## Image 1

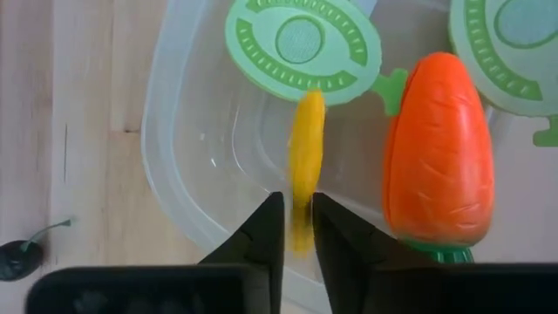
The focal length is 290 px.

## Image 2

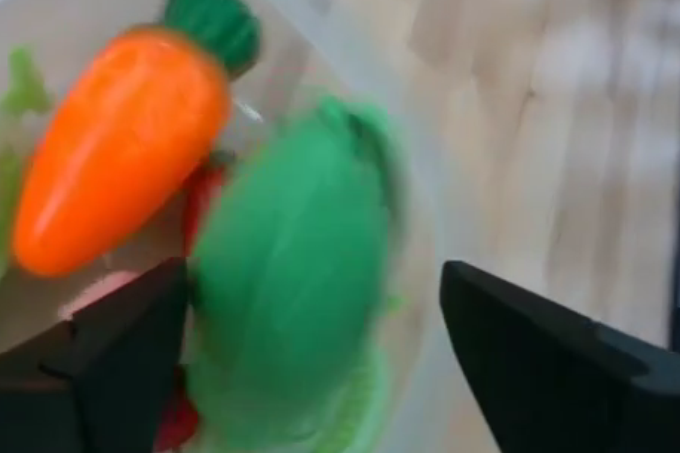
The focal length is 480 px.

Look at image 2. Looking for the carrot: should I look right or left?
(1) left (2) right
(1) left
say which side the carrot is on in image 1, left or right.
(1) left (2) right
(2) right
